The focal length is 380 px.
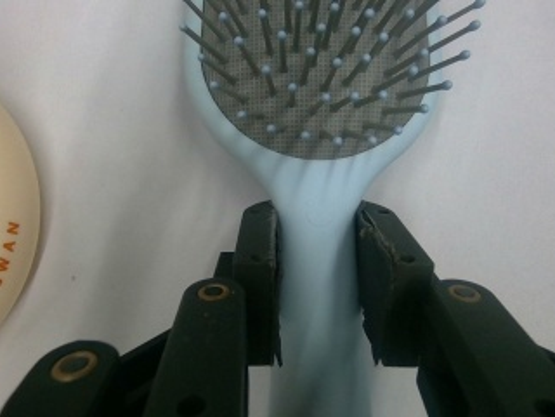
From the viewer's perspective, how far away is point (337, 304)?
0.09 meters

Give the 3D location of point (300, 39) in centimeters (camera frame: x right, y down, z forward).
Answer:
(0.5, -3.6, 7.9)

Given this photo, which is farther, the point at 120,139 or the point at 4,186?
the point at 120,139

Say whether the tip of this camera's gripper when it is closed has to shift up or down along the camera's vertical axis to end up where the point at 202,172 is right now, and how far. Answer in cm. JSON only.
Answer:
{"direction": "up", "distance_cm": 1.9}

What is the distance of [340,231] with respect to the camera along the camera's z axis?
84 millimetres

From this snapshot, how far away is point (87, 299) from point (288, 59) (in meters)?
0.10

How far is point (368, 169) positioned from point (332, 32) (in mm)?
30

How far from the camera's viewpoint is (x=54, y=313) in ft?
0.39

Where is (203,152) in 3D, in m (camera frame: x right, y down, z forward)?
(-0.024, -0.018, 0.121)

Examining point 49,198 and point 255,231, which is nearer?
point 255,231

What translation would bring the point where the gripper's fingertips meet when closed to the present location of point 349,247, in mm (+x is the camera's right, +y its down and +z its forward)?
(5, 1, -27)

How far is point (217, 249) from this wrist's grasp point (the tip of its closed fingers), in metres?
0.03

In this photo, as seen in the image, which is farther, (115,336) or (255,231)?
(115,336)

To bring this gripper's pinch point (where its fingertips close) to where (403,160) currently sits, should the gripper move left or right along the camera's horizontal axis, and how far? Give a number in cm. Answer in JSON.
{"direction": "right", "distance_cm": 2.7}

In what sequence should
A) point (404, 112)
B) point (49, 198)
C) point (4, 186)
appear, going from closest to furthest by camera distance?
point (404, 112), point (4, 186), point (49, 198)

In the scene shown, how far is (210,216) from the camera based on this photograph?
0.12m

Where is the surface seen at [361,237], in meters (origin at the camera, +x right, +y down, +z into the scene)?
(0.019, 0.006, 0.084)

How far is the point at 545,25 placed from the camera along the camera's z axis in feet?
0.38

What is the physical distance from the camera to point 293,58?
79mm

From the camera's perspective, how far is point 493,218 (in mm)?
110

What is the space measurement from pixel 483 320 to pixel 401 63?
0.05 metres

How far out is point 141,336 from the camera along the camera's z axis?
0.12 m

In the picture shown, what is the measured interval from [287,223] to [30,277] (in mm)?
92

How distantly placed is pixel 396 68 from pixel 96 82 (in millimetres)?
101

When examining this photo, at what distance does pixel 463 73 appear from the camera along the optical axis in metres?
0.12

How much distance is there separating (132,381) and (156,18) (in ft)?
0.38

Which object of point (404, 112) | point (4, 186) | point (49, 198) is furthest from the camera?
point (49, 198)
